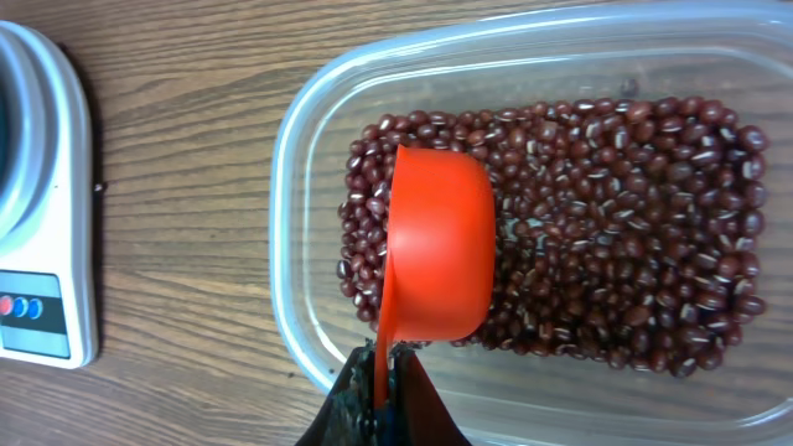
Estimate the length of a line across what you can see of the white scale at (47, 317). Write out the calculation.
Physical size ≈ 20.5 cm
Edge pixels: (48, 41), (48, 364)
Apparent size = 364 - 41 = 323 px
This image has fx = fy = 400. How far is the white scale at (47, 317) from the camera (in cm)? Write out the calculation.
Distance = focal length · physical size / apparent size = 400 · 20.5 / 323 = 25.4 cm
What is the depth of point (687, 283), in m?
0.127
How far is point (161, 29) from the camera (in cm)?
24.4
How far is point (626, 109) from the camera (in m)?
0.132
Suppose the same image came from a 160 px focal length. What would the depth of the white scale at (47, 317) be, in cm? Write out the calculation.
Distance = focal length · physical size / apparent size = 160 · 20.5 / 323 = 10.2 cm
